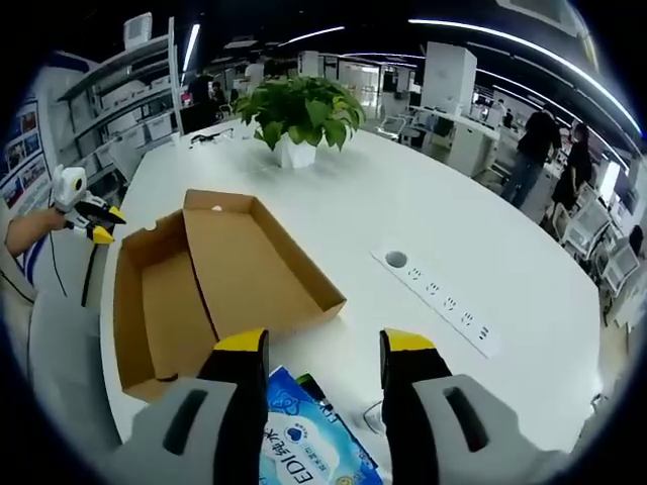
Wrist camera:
**Question:** Give me the range from the camera to the spot at pixel (x=362, y=109). Use a full sentence.
**Answer:** Looking through the camera, the spot at pixel (x=362, y=109) is about 56.0 centimetres away.

**Question:** How far are the spot at pixel (x=404, y=351) and the spot at pixel (x=225, y=170) from each other? Use a full sentence.
**Answer:** The actual distance between the spot at pixel (x=404, y=351) and the spot at pixel (x=225, y=170) is close to 75.1 centimetres.

**Question:** Identify whichever of the spot at pixel (x=344, y=292) and the spot at pixel (x=374, y=356) lies farther from the camera. Use a full sentence.
**Answer:** Seen from the camera, of the spot at pixel (x=344, y=292) and the spot at pixel (x=374, y=356) the further one is the spot at pixel (x=344, y=292).

